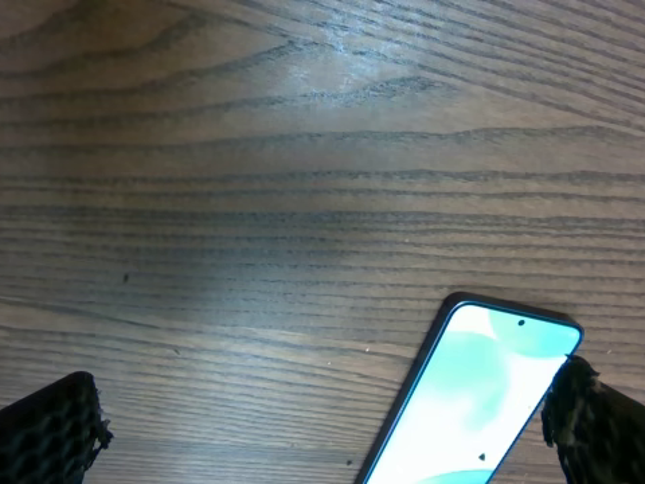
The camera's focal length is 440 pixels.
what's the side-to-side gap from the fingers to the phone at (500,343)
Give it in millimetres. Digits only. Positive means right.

+92

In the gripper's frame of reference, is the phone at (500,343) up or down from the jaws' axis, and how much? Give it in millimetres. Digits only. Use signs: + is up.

-64

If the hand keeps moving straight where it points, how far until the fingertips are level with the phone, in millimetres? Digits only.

97

